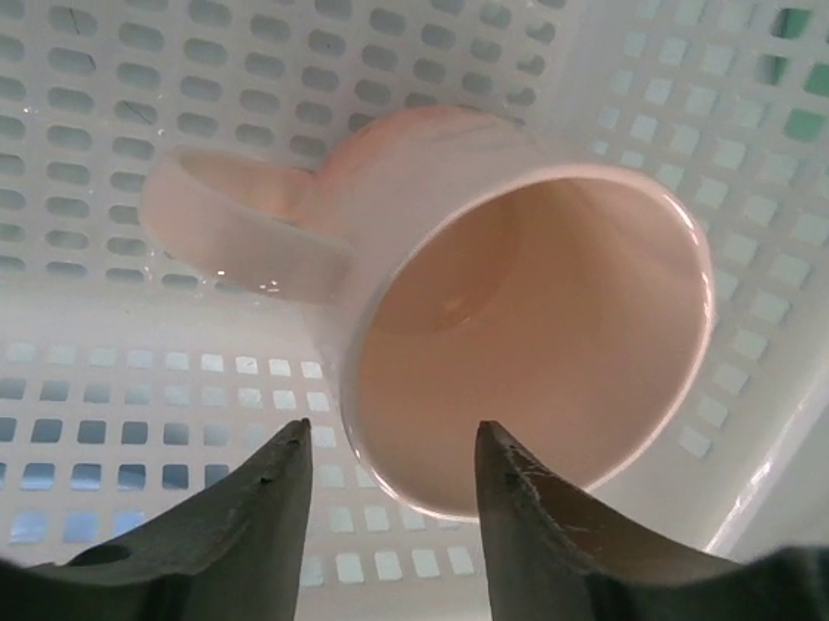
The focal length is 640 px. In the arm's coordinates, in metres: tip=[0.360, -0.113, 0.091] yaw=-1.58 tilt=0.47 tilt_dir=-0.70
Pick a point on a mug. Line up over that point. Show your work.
Mug: at (497, 264)
Where the gripper would land: (393, 436)
Offset right in the picture ≈ 0.055 m
Offset up in the picture ≈ 0.014 m
Picture right, in the arm's axes = (cos(yaw), sin(yaw)) = (cos(-1.58), sin(-1.58)) = (-0.009, -1.000)
Picture up, in the arm's axes = (-sin(yaw), cos(yaw)) = (1.000, -0.009)
Move = offset right × picture right + offset up × picture up = 0.055 × (-0.009, -1.000) + 0.014 × (1.000, -0.009) = (0.014, -0.055) m
New position = tip + move = (0.360, -0.113) + (0.014, -0.055) = (0.374, -0.168) m
Distance to move = √(0.014² + (-0.055)²) = 0.057 m
Lined up before the move (within 0.02 m)? 0.057 ≥ 0.02, so no
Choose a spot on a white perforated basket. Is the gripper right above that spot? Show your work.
White perforated basket: at (28, 382)
Where the gripper would land: (393, 436)
Offset right in the picture ≈ -0.088 m
Offset up in the picture ≈ -0.002 m
Picture right, in the arm's axes = (cos(yaw), sin(yaw)) = (cos(-1.58), sin(-1.58)) = (-0.009, -1.000)
Picture up, in the arm's axes = (-sin(yaw), cos(yaw)) = (1.000, -0.009)
Move = offset right × picture right + offset up × picture up = -0.088 × (-0.009, -1.000) + (-0.002) × (1.000, -0.009) = (-0.001, 0.088) m
New position = tip + move = (0.360, -0.113) + (-0.001, 0.088) = (0.359, -0.025) m
Distance to move = √((-0.001)² + 0.088²) = 0.088 m
Lined up (within 0.02 m)? 0.088 ≥ 0.02, so no
